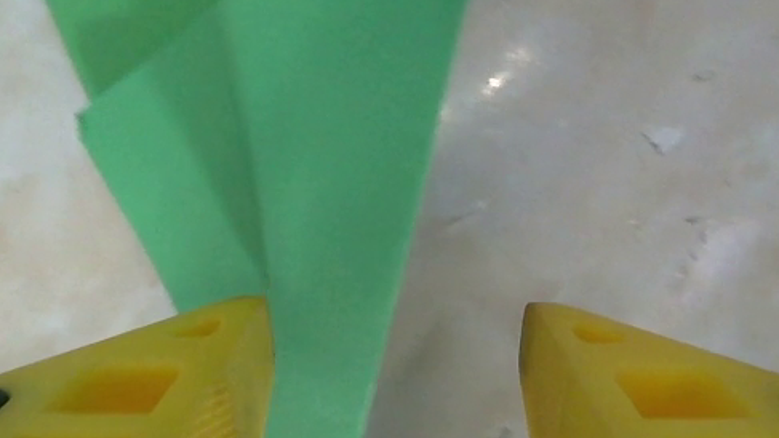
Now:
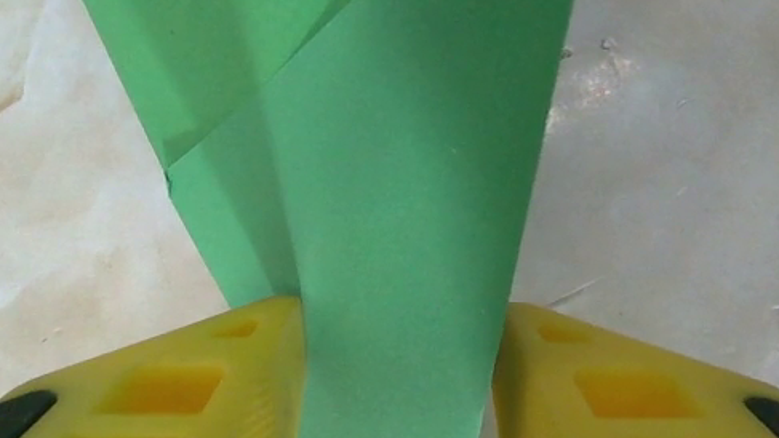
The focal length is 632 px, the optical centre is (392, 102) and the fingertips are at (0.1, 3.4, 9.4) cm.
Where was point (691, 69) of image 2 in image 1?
[573, 20]
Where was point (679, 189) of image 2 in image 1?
[559, 121]
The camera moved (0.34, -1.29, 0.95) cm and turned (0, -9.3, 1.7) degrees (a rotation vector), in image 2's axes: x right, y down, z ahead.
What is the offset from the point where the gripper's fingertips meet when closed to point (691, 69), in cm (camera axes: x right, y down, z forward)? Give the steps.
Same point in image 1: (573, 20)
Lens distortion: small
Without the rotation = (573, 20) rotated by (0, 9.3, -1.7) degrees = (688, 8)
Shift in y = 8 − 69 = -61 px
Pixels from centre = 8 − 102 = -94 px
Depth = (focal length × move down − pixels from centre × move ahead) / shift = (632 × (-1.29) − (-94) × 0.95) / (-61) = (-815.28 − (-89.3)) / (-61) = -725.98 / (-61) = 11.9 cm
Right of the camera = (x − centre x) × depth / focal length = (691 − 392) × 11.9 / 632 = 5.6 cm
Down from the camera = (y − centre y) × depth / focal length = (69 − 102) × 11.9 / 632 = -0.6 cm
From the fingertips = (right, down, depth) − fingertips = (5.6, -0.6, 11.9) − (0.1, 3.4, 9.4) = (5.5, -4.0, 2.5) cm
If I closed now, would that point be between the fingertips? no
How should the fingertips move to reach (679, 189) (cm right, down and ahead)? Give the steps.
Same point in image 1: (559, 121)
Lens distortion: small
Without the rotation = (559, 121) rotated by (0, 9.3, -1.7) degrees = (675, 115)
Shift in y = 115 − 189 = -74 px
Pixels from centre = 115 − 102 = 13 px
Depth = (focal length × move down − pixels from centre × move ahead) / shift = (632 × (-1.29) − 13 × 0.95) / (-74) = (-815.28 − 12.35) / (-74) = -827.63 / (-74) = 11.2 cm
Right of the camera = (x − centre x) × depth / focal length = (679 − 392) × 11.2 / 632 = 5.1 cm
Down from the camera = (y − centre y) × depth / focal length = (189 − 102) × 11.2 / 632 = 1.5 cm
From the fingertips = (right, down, depth) − fingertips = (5.1, 1.5, 11.2) − (0.1, 3.4, 9.4) = (5.0, -1.9, 1.8) cm
If I closed now, would that point be between the fingertips? no
